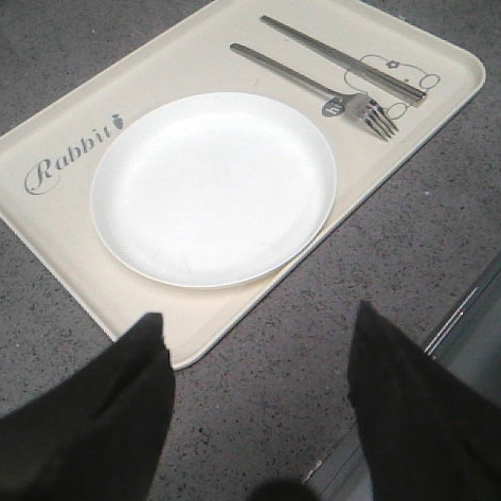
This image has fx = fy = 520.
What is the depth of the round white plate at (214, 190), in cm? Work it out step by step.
Physical span ≈ 18.2 cm
Opposite edges: (91, 190), (335, 190)
Apparent span = 335 - 91 = 244 px
Distance from the camera = focal length · physical span / apparent span = 520 · 18.2 / 244 = 38.8 cm
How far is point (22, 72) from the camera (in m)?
0.505
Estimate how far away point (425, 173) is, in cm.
40.1
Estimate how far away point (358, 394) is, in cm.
11.7
